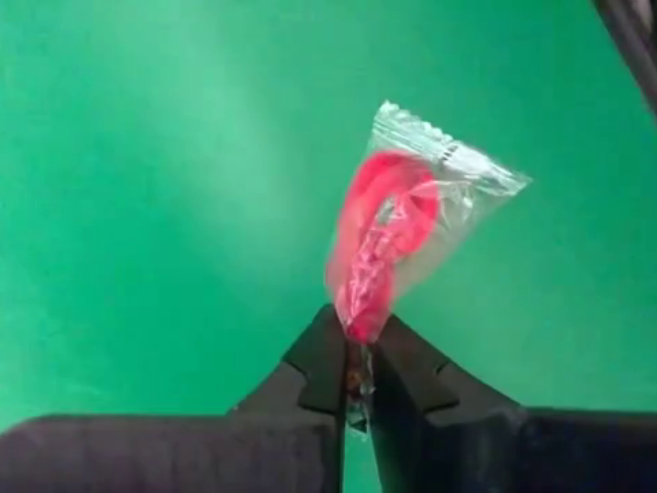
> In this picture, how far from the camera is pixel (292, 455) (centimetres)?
about 3.5 cm
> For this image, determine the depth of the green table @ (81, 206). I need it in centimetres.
about 18.0 cm
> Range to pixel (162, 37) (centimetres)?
about 18.8 cm
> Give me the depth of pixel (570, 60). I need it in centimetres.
about 19.3 cm
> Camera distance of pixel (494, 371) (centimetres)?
about 17.9 cm
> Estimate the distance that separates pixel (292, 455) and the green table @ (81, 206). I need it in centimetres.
about 17.9 cm
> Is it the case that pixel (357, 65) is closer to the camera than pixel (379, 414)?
no
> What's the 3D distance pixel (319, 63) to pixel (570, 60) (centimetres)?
about 10.8 cm
